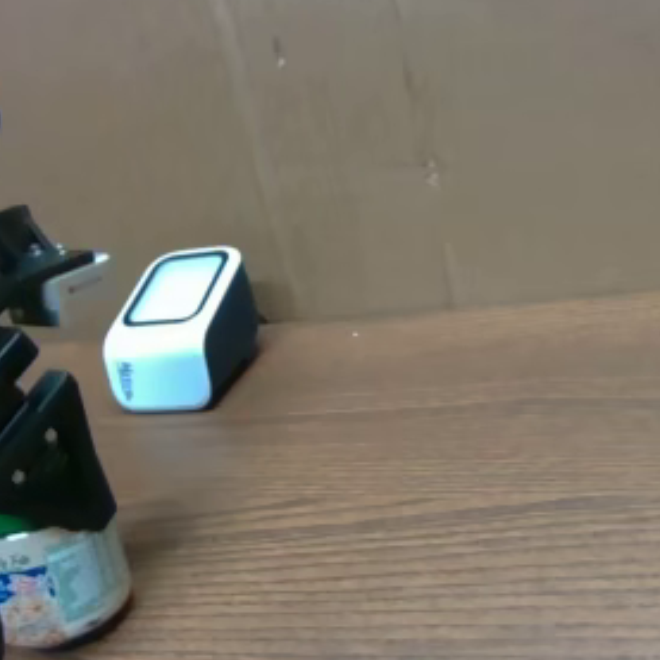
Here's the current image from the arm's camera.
Suppose the green-lidded jar and the white barcode scanner traded spots. Would the green-lidded jar then be farther from the camera than the white barcode scanner?
yes

Which way, right or left, is the correct direction to pan the camera to centre the green-lidded jar?
left

Is `depth(the white barcode scanner) - depth(the green-lidded jar)` negative or positive?
positive

After a quarter turn clockwise of the image, which of the green-lidded jar or the white barcode scanner lies closer to the left edge?
the green-lidded jar

When adding a border on one side to centre the green-lidded jar, which side gets the border, left or right?
left

Rotating the picture 90 degrees counterclockwise, which would sit farther left, the green-lidded jar or the white barcode scanner?
the white barcode scanner

